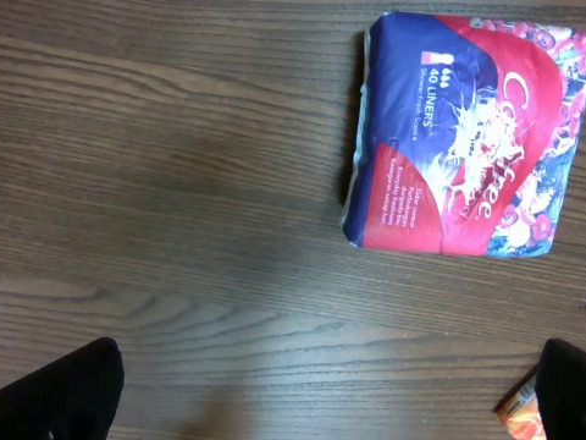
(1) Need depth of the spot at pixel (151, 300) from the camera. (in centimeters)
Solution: It's about 30.5 cm away.
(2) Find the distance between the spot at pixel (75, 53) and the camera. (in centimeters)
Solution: Approximately 26.2 cm.
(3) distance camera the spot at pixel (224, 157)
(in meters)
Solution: About 0.276 m.
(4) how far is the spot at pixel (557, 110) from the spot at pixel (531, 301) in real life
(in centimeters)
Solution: Roughly 16.0 cm in a straight line.
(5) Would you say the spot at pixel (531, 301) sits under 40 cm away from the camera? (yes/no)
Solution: Yes
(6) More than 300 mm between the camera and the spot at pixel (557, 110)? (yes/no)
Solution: No
